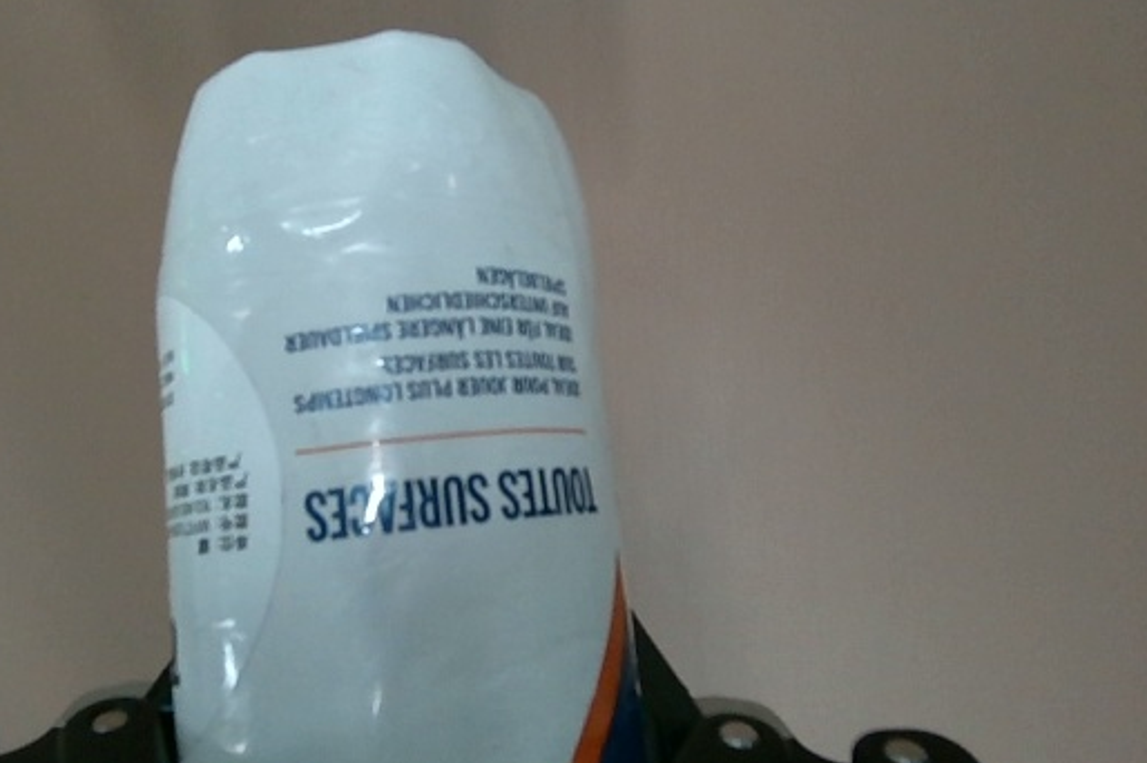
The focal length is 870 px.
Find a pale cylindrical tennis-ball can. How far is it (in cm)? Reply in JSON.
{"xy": [409, 694], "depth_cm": 11.0}
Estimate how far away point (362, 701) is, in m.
0.109
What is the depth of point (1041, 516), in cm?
27.9
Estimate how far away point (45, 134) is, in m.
0.268
